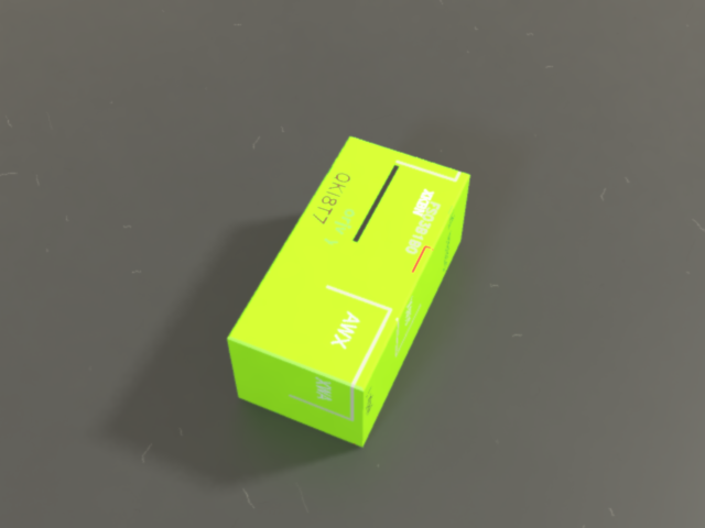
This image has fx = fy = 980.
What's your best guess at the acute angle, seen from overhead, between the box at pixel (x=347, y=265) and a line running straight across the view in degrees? ~66°
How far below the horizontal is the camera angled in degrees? ~54°
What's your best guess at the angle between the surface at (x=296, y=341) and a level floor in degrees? ~0°
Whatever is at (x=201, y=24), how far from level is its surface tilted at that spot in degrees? ~0°
